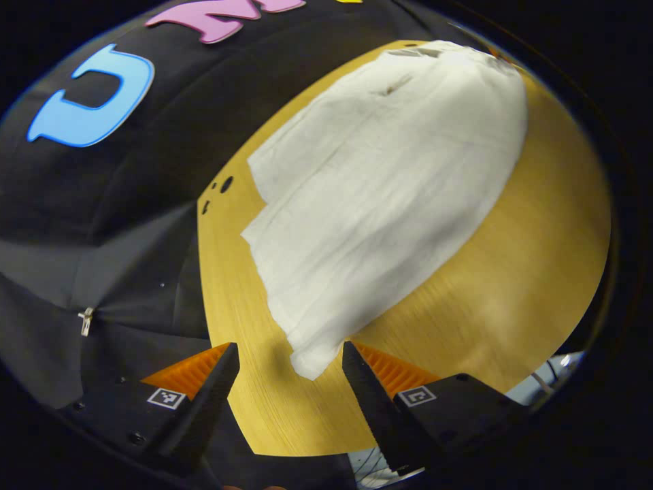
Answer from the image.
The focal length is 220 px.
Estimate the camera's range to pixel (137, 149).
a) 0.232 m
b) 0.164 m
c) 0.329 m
c
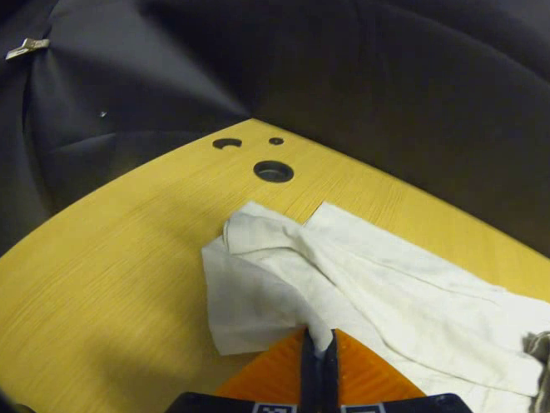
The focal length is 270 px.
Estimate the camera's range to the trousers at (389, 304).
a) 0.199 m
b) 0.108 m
a
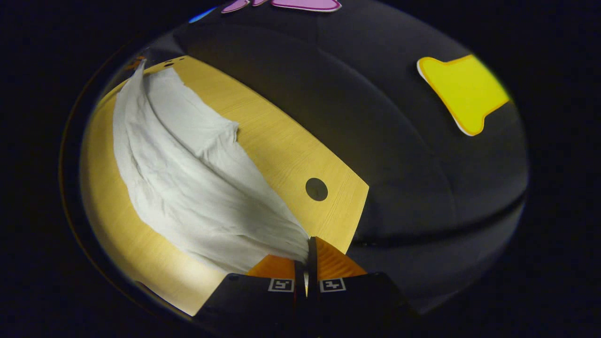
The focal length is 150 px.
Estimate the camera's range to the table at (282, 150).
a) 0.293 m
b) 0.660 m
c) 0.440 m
a
